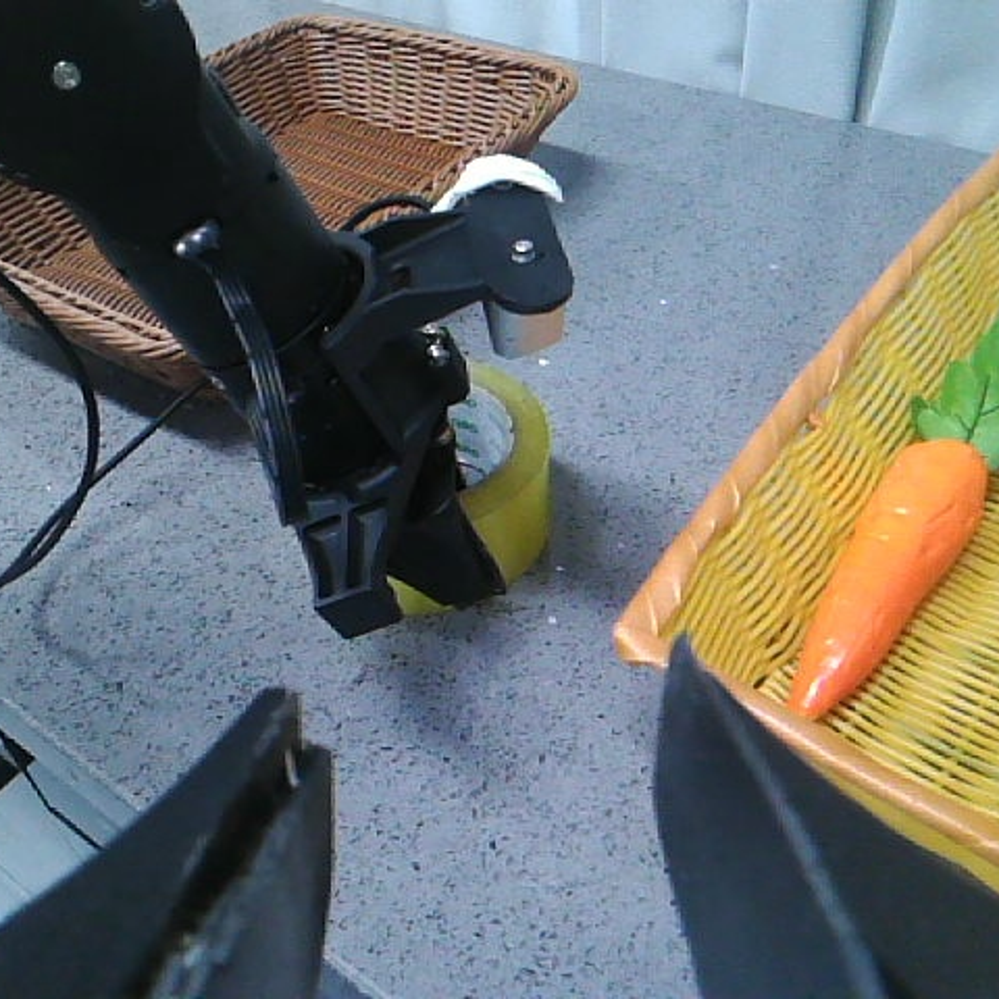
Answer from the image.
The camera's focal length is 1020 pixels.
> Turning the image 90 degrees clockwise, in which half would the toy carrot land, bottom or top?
bottom
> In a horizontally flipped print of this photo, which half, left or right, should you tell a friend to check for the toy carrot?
left
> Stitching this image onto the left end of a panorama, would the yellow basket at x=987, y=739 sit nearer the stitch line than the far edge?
yes
